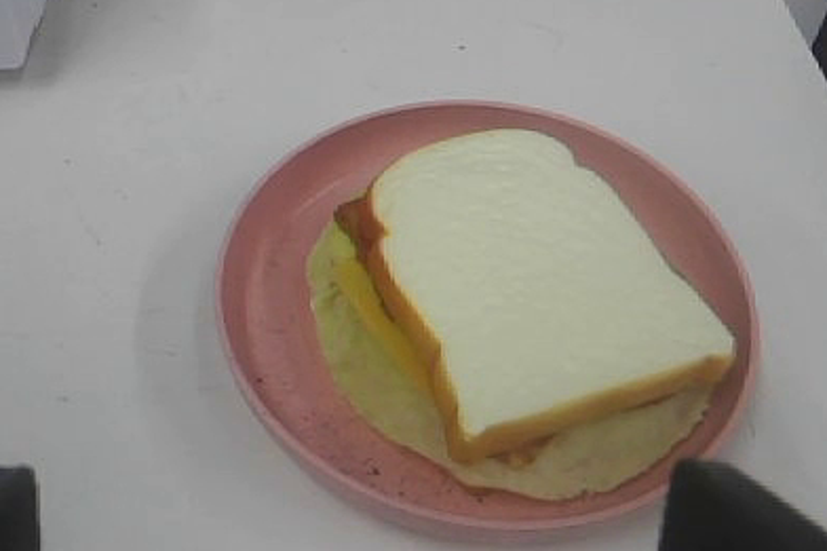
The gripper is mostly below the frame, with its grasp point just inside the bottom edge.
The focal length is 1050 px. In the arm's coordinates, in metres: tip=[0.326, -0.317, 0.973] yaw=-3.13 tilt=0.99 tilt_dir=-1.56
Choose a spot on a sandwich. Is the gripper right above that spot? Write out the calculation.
Sandwich: pixel (541, 286)
Where the gripper would land: below the image
Error right in the image ≈ 0.077 m
Error up in the image ≈ 0.174 m
Image right, in the arm's axes = (cos(yaw), sin(yaw)) = (cos(-3.13), sin(-3.13)) = (-1.000, -0.012)
Image up, in the arm's axes = (-sin(yaw), cos(yaw)) = (0.012, -1.000)
Move = error right · image right + error up · image up = 0.077 · (-1.000, -0.012) + 0.174 · (0.012, -1.000) = (-0.075, -0.175) m
Target = tip + move = (0.326, -0.317) + (-0.075, -0.175) = (0.251, -0.492) m
Length of the move = √((-0.075)² + (-0.175)²) = 0.190 m
Lined up (within 0.02 m)? 0.190 ≥ 0.02, so no
